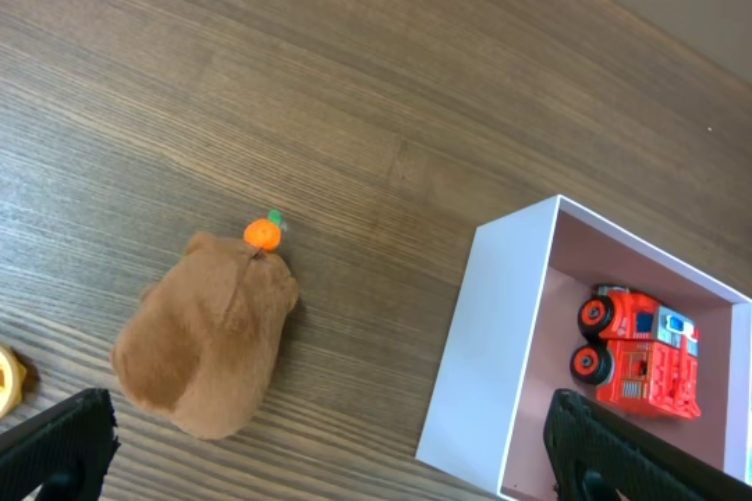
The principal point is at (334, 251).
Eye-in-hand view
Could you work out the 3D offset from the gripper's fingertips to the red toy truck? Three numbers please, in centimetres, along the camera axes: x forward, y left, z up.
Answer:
[24.1, -22.9, -4.9]
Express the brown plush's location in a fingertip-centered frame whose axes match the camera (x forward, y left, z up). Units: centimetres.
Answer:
[12.3, 6.5, -1.3]
